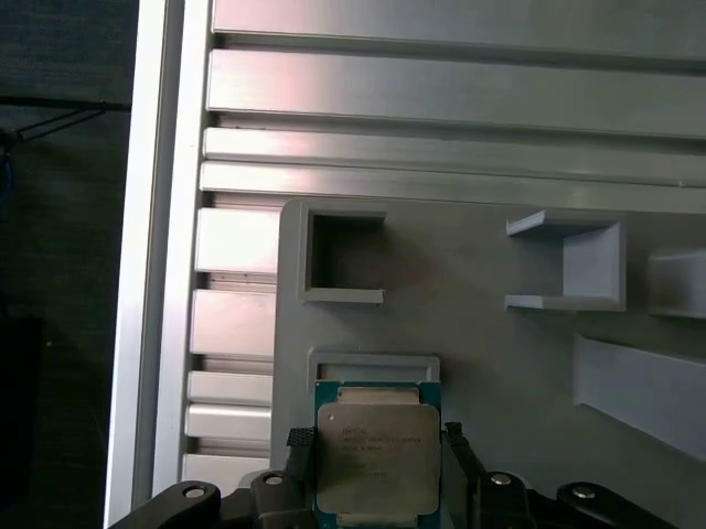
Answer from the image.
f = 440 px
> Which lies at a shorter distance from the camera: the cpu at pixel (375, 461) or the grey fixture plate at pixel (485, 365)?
Pretty sure it's the cpu.
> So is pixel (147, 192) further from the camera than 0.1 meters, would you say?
Yes.
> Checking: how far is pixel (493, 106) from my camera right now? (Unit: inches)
Approximately 8.5 inches.
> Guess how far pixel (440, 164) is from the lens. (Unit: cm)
21.6 centimeters or so.
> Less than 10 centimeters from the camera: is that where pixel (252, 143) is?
No.
